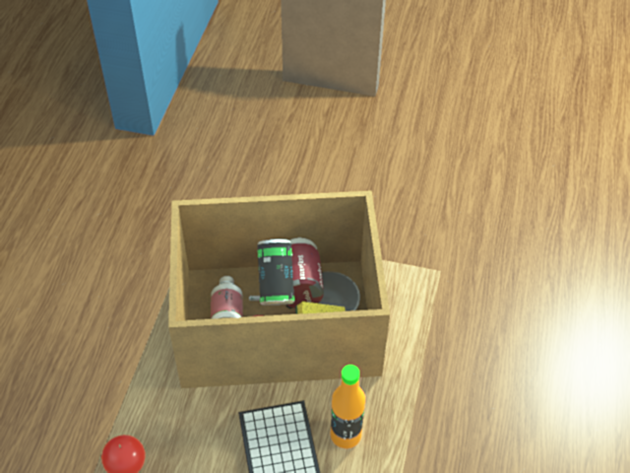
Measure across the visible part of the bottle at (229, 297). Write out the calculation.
Real size ≈ 6.2 cm
Endpoints: (211, 297), (241, 297)
Size in pixels = 241 − 211 = 30 px
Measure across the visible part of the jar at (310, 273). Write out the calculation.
Real size ≈ 6.0 cm
Endpoints: (292, 273), (321, 274)
Size in pixels = √((321 − 292)² + (274 − 273)²) = 29 px
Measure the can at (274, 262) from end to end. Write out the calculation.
Real size ≈ 12.3 cm
Endpoints: (273, 239), (277, 303)
Size in pixels = √((277 − 273)² + (303 − 239)²) = 64 px
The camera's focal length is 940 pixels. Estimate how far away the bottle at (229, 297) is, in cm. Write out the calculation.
Distance = focal length × real size ÷ size in pixels = 940 × 6.2 ÷ 30 = 194.3 cm
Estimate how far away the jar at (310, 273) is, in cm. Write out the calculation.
Distance = focal length × real size ÷ size in pixels = 940 × 6.0 ÷ 29 = 194.5 cm
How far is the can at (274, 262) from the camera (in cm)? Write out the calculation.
Distance = focal length × real size ÷ size in pixels = 940 × 12.3 ÷ 64 = 180.7 cm
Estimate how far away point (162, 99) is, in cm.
335.2
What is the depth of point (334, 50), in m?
3.346
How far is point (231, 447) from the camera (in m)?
1.774
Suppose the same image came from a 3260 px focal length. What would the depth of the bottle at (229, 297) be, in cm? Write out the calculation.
Distance = focal length × real size ÷ size in pixels = 3260 × 6.2 ÷ 30 = 673.7 cm
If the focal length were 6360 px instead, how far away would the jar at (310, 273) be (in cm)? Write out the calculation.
Distance = focal length × real size ÷ size in pixels = 6360 × 6.0 ÷ 29 = 1315.9 cm
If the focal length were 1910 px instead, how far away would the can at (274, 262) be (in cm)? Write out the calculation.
Distance = focal length × real size ÷ size in pixels = 1910 × 12.3 ÷ 64 = 367.1 cm
